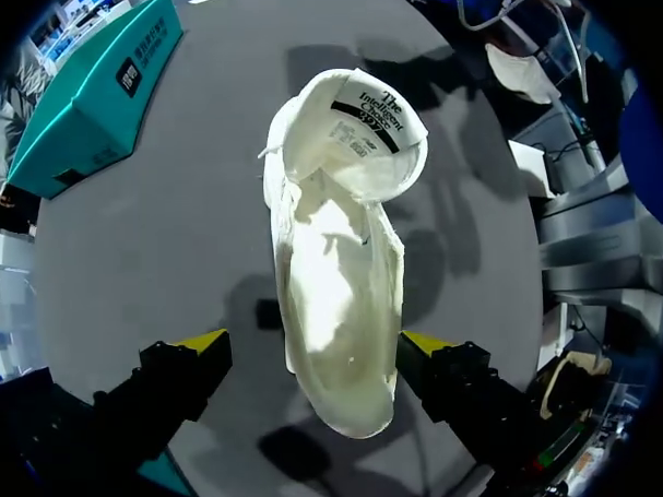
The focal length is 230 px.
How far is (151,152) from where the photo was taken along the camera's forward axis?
0.220 meters

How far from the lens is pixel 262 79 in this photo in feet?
0.829

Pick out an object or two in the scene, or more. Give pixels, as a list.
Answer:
- shoe [339,262]

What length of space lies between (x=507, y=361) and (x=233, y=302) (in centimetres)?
37.5

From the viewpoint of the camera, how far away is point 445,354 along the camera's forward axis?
2.85 inches

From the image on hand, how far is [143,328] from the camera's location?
0.630 ft

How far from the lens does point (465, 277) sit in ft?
0.798

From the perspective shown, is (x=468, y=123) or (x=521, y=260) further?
(x=468, y=123)

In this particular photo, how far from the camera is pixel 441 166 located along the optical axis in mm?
261

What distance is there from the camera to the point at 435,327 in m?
0.231

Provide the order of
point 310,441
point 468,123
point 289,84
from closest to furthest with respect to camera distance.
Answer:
1. point 310,441
2. point 289,84
3. point 468,123

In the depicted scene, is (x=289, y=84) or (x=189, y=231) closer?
(x=189, y=231)

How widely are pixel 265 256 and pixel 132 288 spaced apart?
0.585ft

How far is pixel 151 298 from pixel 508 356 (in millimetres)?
477

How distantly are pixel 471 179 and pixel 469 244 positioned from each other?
0.092 metres

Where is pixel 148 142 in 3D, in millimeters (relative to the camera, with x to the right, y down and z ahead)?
(-255, -150, 221)

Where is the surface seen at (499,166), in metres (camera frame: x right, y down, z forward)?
(0.267, -0.130, 0.277)

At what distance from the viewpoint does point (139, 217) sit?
209 mm
